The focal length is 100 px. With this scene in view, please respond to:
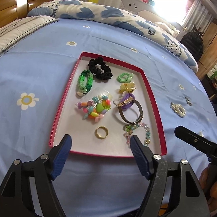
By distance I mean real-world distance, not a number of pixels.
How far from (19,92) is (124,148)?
0.251 meters

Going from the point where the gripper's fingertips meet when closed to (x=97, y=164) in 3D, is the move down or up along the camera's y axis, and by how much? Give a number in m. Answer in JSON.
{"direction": "down", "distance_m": 0.052}

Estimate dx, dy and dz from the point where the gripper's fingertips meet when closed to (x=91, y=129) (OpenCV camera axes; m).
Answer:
(-0.020, 0.001, 0.050)

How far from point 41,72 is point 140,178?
1.082 ft

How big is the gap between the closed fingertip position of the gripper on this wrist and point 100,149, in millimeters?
49

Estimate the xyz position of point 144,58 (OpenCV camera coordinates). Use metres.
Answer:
(0.192, -0.258, 0.462)

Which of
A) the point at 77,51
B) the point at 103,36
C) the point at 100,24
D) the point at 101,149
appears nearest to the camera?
the point at 101,149

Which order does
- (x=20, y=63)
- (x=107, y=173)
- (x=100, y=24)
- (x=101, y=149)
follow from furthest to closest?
(x=100, y=24) → (x=20, y=63) → (x=101, y=149) → (x=107, y=173)

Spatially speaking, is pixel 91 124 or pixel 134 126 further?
pixel 134 126

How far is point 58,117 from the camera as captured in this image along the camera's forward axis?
0.149m

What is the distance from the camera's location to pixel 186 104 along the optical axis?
1.282 feet

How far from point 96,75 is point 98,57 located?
2.60 inches

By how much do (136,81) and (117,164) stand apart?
253 millimetres

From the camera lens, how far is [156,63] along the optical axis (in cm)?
48.0

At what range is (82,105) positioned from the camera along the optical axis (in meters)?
0.181

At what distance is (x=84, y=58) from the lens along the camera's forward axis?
0.294 meters

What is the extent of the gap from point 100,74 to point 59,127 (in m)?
0.162

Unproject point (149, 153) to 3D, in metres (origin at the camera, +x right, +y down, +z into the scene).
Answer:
(0.036, 0.039, 0.079)

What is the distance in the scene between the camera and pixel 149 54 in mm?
530

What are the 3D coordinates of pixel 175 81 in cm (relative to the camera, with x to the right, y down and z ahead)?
(36.7, -14.4, 46.2)

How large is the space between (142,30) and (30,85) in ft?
3.064

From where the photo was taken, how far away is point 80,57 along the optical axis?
257mm

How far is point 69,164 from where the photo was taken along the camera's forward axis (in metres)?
0.132

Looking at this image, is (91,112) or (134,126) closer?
(91,112)

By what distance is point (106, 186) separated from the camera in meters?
0.131

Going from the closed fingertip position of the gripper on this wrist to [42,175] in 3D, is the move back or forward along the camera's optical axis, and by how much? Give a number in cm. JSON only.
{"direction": "back", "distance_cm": 8.1}
